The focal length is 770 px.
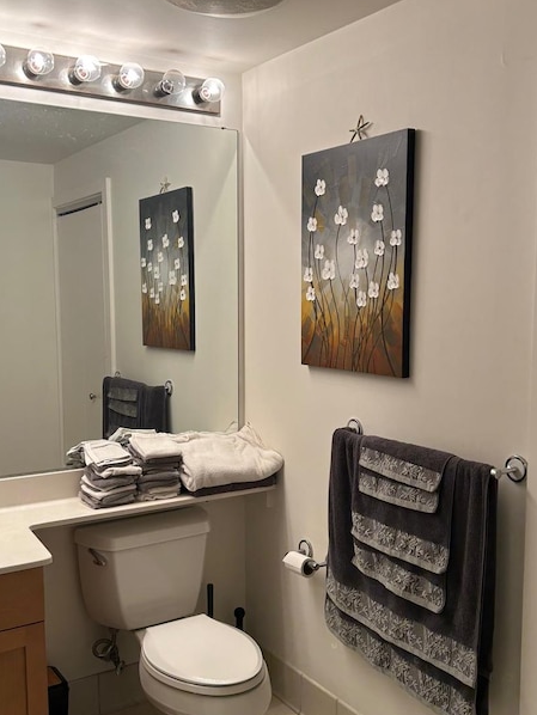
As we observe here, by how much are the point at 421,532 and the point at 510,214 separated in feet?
2.74

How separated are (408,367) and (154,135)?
1246mm

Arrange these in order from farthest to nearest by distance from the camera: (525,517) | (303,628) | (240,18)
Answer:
(303,628), (240,18), (525,517)

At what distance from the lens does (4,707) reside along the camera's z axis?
6.53 feet

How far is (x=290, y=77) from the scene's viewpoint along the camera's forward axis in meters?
2.56

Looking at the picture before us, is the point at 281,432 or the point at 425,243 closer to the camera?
the point at 425,243

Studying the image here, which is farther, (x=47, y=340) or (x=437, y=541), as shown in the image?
(x=47, y=340)

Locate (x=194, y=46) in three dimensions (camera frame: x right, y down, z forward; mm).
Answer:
(-239, -1003, 2487)

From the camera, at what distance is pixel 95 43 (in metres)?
2.46

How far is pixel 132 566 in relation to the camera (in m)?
2.47

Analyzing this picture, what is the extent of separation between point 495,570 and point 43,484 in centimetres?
144

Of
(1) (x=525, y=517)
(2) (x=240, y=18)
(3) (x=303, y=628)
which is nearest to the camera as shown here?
(1) (x=525, y=517)

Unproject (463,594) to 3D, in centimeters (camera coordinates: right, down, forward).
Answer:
(48, 59, 190)

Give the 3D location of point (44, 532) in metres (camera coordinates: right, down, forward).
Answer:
(-0.75, 0.59, 2.57)

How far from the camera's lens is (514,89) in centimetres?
181

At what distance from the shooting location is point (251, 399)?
2.88 metres

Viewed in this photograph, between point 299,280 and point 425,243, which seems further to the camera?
point 299,280

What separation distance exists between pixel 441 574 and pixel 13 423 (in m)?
1.41

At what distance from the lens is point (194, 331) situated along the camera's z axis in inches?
111

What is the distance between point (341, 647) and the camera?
2480 millimetres

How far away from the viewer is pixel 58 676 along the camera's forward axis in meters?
2.42

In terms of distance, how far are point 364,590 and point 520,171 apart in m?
1.24

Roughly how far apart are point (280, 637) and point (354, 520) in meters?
0.83
